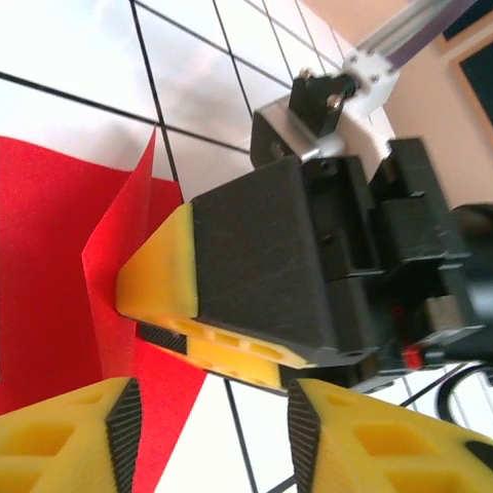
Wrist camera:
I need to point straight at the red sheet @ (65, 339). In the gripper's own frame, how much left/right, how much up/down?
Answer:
left by 55 millimeters, down by 24 millimeters
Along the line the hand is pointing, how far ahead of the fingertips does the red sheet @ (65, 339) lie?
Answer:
around 50 millimeters
